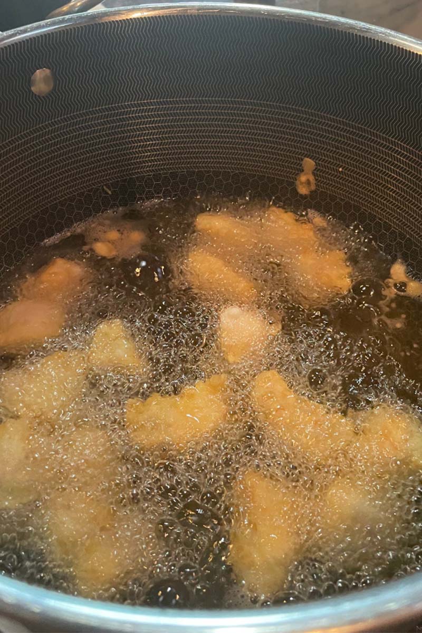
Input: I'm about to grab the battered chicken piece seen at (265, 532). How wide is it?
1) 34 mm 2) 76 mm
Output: 1) 34 mm
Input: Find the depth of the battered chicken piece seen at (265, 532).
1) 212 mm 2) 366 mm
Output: 2) 366 mm
